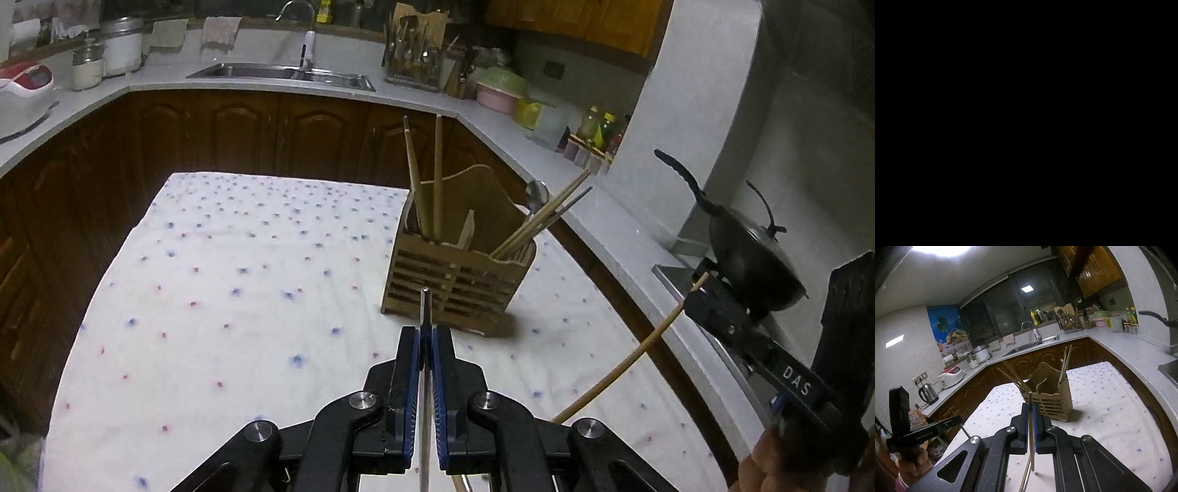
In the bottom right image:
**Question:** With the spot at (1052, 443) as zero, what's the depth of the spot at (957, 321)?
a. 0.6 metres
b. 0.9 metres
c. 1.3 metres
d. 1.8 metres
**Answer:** d

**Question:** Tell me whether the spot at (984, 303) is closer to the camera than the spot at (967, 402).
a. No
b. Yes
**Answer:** a

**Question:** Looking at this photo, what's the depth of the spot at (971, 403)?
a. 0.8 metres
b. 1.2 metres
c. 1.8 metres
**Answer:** b

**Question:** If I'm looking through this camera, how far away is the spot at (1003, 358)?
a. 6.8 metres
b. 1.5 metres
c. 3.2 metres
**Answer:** b

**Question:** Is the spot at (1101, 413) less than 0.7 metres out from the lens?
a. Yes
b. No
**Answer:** a

